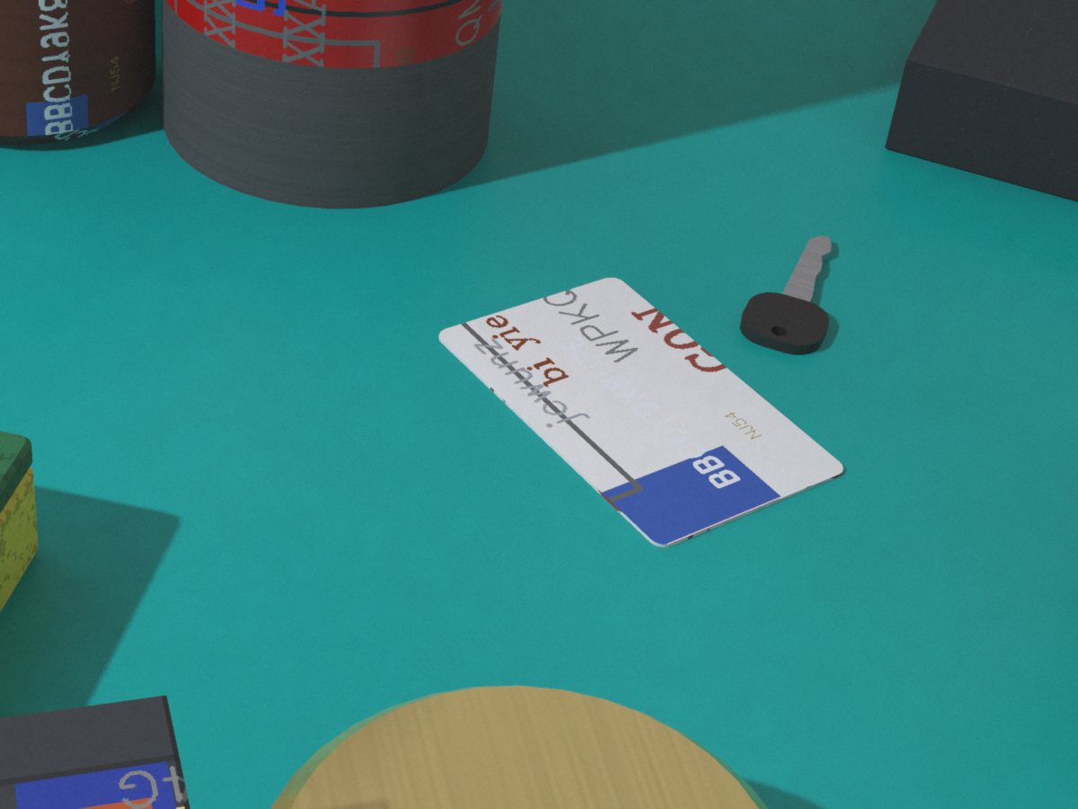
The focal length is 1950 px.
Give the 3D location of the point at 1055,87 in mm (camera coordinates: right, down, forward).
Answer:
(140, -86, 529)

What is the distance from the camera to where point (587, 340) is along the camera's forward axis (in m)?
0.461

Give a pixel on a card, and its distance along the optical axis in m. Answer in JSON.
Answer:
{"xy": [640, 410], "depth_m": 0.441}

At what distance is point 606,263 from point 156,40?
15.9 centimetres

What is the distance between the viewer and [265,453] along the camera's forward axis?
0.416m

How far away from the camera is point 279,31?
0.467 m

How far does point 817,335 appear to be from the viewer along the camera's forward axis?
46.9 centimetres

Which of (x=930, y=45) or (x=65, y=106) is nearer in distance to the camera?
(x=65, y=106)

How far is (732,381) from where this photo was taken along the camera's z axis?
0.454m

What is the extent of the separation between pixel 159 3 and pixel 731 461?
0.819ft

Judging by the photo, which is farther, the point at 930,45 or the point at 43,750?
the point at 930,45

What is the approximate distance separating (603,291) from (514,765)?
0.192 meters

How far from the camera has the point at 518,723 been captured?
1.030 feet

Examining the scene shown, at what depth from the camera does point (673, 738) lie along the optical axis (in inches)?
12.40

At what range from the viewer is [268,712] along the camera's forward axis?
35.7 cm

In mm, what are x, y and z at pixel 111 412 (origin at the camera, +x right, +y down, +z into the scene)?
(-92, 2, 421)

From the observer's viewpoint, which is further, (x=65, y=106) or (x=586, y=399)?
(x=65, y=106)

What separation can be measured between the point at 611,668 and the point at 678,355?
106 mm
